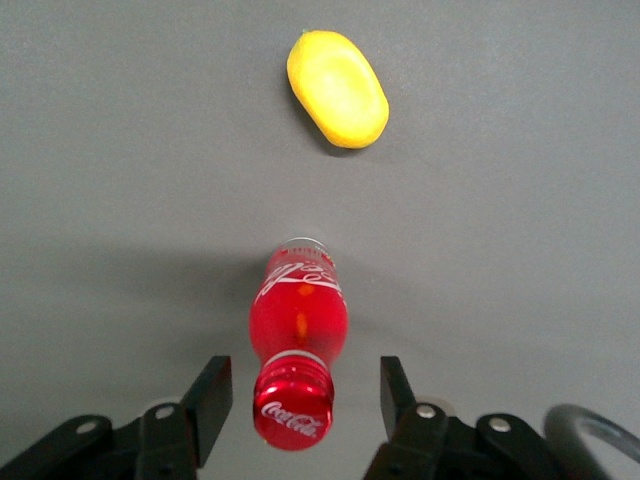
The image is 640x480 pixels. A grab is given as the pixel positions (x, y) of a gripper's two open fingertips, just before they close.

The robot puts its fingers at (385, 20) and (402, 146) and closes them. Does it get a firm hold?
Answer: No

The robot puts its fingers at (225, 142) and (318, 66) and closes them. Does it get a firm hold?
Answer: No

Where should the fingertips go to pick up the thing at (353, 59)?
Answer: [[293, 123], [376, 67]]

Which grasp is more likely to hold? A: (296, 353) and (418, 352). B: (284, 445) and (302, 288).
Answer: B

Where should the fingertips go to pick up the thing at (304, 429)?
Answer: [[230, 370], [355, 370]]

